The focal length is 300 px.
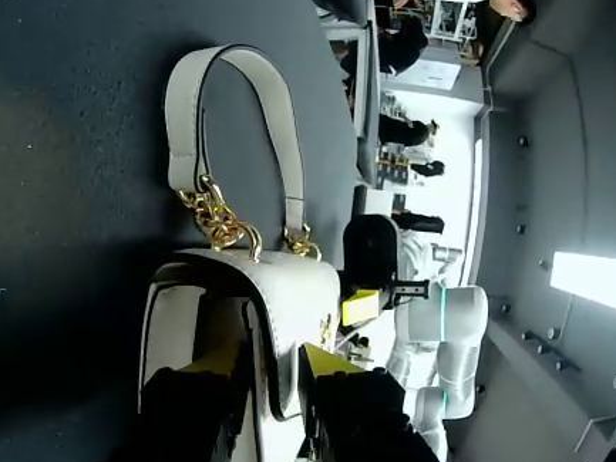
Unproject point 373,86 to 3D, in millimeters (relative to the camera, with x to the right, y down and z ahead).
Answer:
(385, -810, 1531)

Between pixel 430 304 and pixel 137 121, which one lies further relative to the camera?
pixel 430 304

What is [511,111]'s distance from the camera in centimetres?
375.7

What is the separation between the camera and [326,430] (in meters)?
0.07

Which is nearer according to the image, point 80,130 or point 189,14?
point 80,130

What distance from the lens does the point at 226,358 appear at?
0.09 meters

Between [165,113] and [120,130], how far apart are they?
2.4 cm

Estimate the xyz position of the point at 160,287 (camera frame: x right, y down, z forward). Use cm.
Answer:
(-5.3, 2.1, 9.9)

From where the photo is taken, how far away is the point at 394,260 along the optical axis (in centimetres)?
34.8

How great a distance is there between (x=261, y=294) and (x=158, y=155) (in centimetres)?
6.7

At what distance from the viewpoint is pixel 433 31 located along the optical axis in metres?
3.07

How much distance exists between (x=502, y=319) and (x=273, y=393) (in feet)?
16.14

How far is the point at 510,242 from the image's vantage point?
389.6 cm

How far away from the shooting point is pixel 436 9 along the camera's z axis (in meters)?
2.67

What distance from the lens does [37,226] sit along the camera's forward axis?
0.187ft

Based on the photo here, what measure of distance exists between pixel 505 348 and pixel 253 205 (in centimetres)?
446.9

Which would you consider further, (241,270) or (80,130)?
(241,270)

